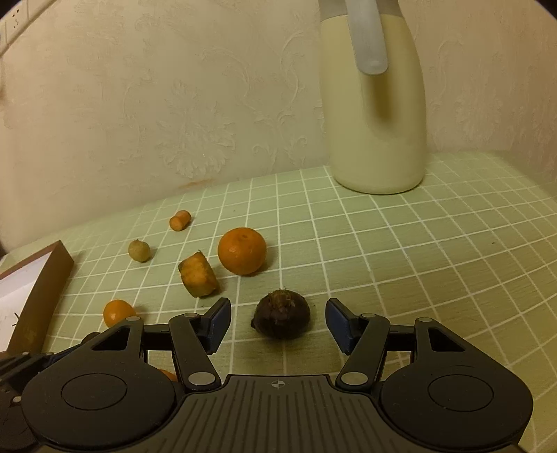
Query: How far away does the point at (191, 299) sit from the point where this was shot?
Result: 8.7 inches
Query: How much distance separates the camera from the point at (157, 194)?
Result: 17.2 inches
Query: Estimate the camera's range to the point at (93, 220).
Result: 16.6 inches
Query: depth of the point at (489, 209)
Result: 9.2 inches
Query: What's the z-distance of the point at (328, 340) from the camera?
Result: 6.5 inches
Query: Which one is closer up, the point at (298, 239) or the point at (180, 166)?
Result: The point at (298, 239)
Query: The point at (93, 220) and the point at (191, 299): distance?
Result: 14.3 inches
